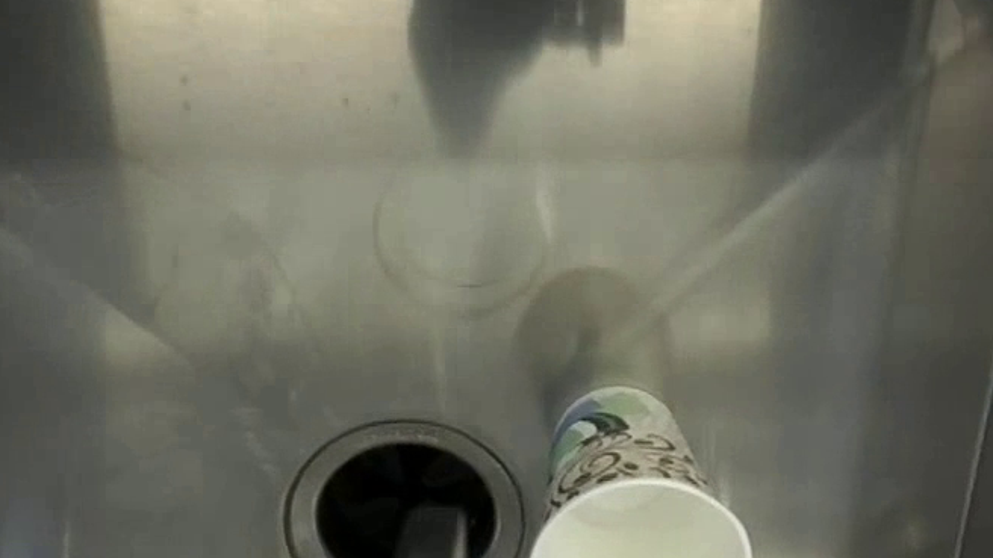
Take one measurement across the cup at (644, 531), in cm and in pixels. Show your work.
True size ≈ 8.1 cm
Edge pixels: (548, 512), (751, 554)
Size in pixels = sqrt((751 - 548)^2 + (554 - 512)^2) = 207 px
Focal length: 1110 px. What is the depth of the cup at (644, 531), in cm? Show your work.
Depth = focal length * true size / size in pixels = 1110 * 8.1 / 207 = 43.4 cm
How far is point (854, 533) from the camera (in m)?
0.56
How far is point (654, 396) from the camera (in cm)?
52.2
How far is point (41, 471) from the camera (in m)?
0.52
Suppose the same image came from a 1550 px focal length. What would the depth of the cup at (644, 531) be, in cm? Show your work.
Depth = focal length * true size / size in pixels = 1550 * 8.1 / 207 = 60.7 cm
